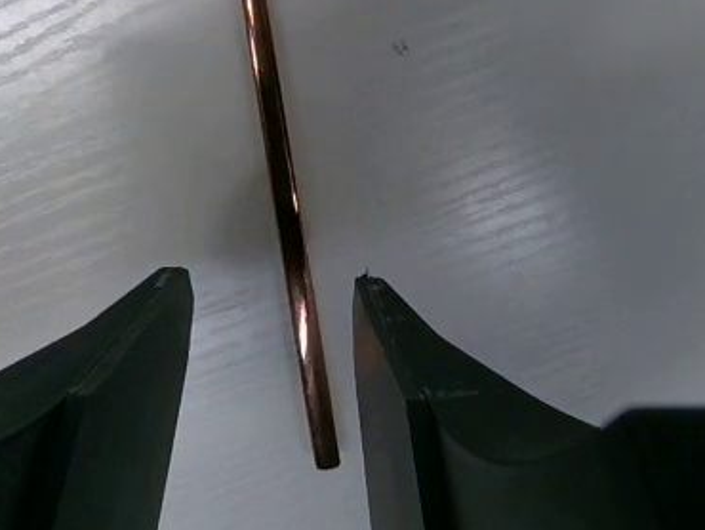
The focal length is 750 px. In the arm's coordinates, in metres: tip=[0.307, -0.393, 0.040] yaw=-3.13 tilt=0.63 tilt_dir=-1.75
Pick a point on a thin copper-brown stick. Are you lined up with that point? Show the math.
Thin copper-brown stick: pixel (305, 326)
Where the gripper would land if lowered vertically: (255, 249)
Gap right in the picture ≈ 0.012 m
Gap up in the picture ≈ -0.019 m
Picture right, in the arm's axes = (cos(yaw), sin(yaw)) = (cos(-3.13), sin(-3.13)) = (-1.000, -0.012)
Picture up, in the arm's axes = (-sin(yaw), cos(yaw)) = (0.012, -1.000)
Move = gap right · picture right + gap up · picture up = 0.012 · (-1.000, -0.012) + (-0.019) · (0.012, -1.000) = (-0.012, 0.019) m
Target = tip + move = (0.307, -0.393) + (-0.012, 0.019) = (0.295, -0.374) m
Distance to move = √((-0.012)² + 0.019²) = 0.022 m
Lined up (within 0.02 m)? 0.022 ≥ 0.02, so no
